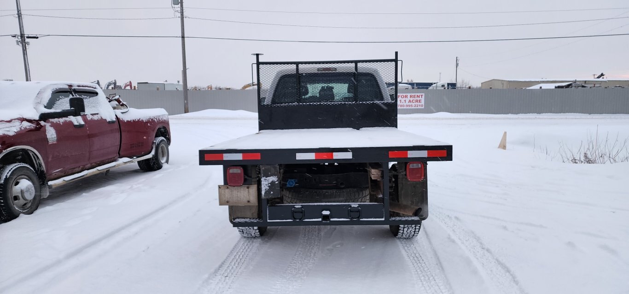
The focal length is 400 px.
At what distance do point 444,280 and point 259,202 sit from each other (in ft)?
6.10

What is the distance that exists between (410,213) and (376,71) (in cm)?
307

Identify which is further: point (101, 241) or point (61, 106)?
point (61, 106)

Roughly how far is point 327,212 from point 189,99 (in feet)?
116

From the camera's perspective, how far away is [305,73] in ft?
20.8

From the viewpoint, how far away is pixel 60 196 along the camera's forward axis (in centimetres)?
680

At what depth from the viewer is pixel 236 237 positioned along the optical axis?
490cm

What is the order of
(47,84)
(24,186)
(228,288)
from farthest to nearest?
1. (47,84)
2. (24,186)
3. (228,288)

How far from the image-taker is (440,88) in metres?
36.4

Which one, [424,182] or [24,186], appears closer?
[424,182]

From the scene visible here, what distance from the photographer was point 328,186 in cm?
442

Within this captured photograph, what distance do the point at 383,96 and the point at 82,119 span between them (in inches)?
197

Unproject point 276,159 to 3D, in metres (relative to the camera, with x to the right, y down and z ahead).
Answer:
(-0.33, 0.11, 3.57)

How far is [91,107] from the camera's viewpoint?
23.7 feet

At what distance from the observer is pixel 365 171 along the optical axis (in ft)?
14.4

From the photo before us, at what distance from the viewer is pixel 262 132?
18.9ft

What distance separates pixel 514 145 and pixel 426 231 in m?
9.52

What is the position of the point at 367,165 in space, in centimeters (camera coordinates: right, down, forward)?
(54, 19, 414)

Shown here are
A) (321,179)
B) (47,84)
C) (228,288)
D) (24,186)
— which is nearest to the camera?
(228,288)

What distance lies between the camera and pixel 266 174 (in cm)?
370

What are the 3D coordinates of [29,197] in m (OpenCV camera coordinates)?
(-3.95, 0.70, 5.56)

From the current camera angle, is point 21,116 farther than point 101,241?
Yes

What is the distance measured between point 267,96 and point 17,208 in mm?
3732
